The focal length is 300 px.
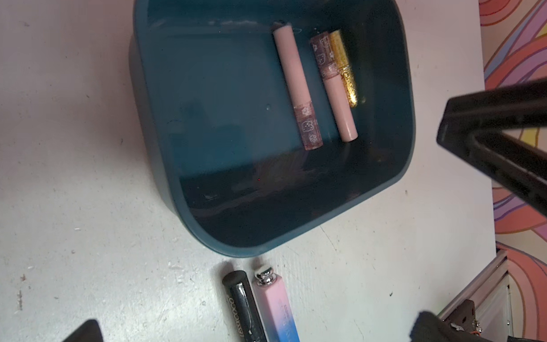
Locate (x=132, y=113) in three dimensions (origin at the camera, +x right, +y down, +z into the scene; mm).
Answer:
(-93, -35, 187)

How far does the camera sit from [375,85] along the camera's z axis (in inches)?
12.18

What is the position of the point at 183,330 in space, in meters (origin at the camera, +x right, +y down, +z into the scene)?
(-0.065, 0.107, 0.210)

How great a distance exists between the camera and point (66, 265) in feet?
0.54

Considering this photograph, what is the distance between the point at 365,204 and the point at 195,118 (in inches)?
8.74

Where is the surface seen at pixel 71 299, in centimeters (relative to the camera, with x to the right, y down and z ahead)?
(-11.9, 7.1, 16.5)

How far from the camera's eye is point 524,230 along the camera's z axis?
2.070ft

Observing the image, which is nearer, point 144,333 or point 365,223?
point 144,333

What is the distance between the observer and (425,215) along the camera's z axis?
0.44 metres

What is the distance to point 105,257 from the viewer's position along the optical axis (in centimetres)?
17.7

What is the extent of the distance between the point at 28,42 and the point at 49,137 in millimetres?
49

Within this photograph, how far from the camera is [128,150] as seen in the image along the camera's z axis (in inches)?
7.32

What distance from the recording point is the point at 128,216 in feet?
0.61

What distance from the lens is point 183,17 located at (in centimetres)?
20.2

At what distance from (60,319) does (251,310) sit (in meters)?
0.12

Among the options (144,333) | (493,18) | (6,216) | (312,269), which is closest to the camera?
(6,216)

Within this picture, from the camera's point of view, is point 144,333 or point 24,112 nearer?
point 24,112

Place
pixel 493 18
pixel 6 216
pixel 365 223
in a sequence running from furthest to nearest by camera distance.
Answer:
pixel 493 18, pixel 365 223, pixel 6 216

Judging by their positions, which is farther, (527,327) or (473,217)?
(527,327)

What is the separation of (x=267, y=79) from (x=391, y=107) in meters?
0.13

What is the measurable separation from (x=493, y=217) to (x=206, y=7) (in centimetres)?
70.5

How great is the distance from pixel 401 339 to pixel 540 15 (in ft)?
1.90

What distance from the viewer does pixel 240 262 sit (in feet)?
0.79
